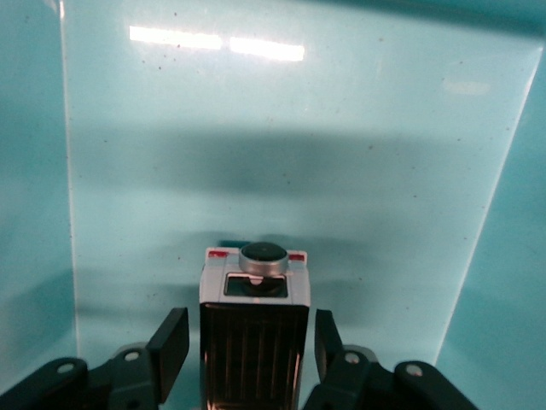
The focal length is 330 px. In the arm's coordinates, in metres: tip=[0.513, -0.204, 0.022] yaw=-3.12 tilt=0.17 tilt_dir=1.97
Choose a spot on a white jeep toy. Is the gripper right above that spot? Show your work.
White jeep toy: at (254, 316)
Spot straight below the gripper: (253, 326)
Offset right in the picture ≈ 0.001 m
Offset up in the picture ≈ 0.026 m
Picture right, in the arm's axes = (cos(yaw), sin(yaw)) = (cos(-3.12), sin(-3.12)) = (-1.000, -0.022)
Picture up, in the arm's axes = (-sin(yaw), cos(yaw)) = (0.022, -1.000)
Move = offset right × picture right + offset up × picture up = 0.001 × (-1.000, -0.022) + 0.026 × (0.022, -1.000) = (0.000, -0.026) m
Goal = tip + move = (0.513, -0.204) + (0.000, -0.026) = (0.513, -0.230) m
Length of the move = √(0.000² + (-0.026)²) = 0.026 m
Lined up (within 0.02 m)? 0.026 ≥ 0.02, so no
